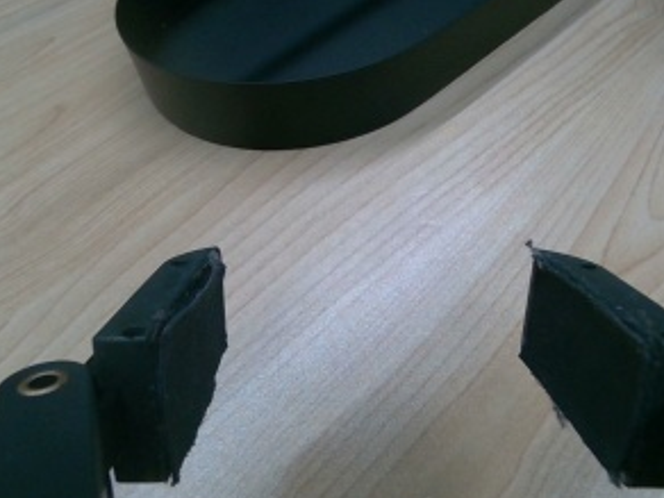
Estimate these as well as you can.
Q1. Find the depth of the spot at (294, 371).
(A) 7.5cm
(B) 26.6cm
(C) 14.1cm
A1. C

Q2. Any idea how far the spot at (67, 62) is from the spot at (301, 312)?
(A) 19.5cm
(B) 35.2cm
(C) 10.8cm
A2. A

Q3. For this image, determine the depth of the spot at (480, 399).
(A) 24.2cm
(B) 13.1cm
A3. B

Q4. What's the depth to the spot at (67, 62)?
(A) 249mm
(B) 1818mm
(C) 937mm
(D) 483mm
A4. A

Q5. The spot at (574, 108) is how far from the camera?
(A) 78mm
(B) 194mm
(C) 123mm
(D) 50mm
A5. B

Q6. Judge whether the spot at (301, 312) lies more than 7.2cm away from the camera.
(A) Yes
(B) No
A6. A

